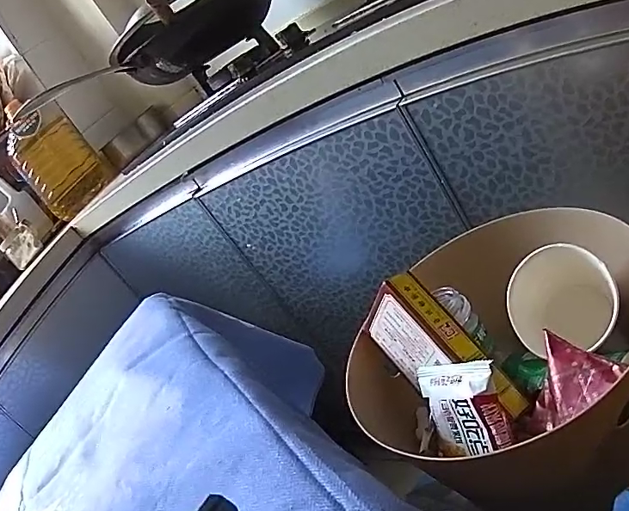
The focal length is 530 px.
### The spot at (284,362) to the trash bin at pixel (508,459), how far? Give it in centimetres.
45.4

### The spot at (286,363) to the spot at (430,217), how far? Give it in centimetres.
25.4

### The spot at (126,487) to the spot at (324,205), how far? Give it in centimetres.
44.1

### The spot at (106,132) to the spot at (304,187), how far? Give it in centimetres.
91.5

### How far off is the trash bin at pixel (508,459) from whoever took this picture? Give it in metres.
0.228

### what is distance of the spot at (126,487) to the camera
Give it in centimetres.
32.5

